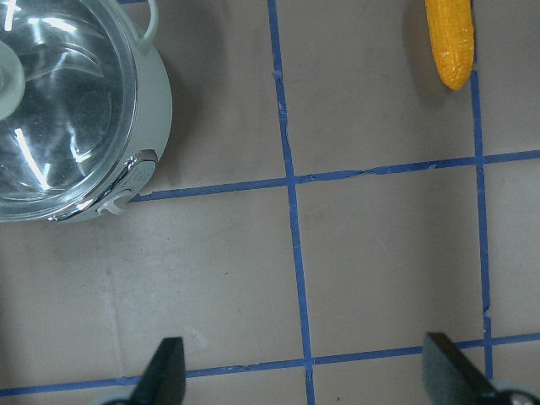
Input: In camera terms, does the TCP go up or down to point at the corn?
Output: up
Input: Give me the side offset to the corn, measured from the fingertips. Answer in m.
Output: 0.184 to the right
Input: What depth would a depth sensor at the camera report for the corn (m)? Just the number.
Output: 0.432
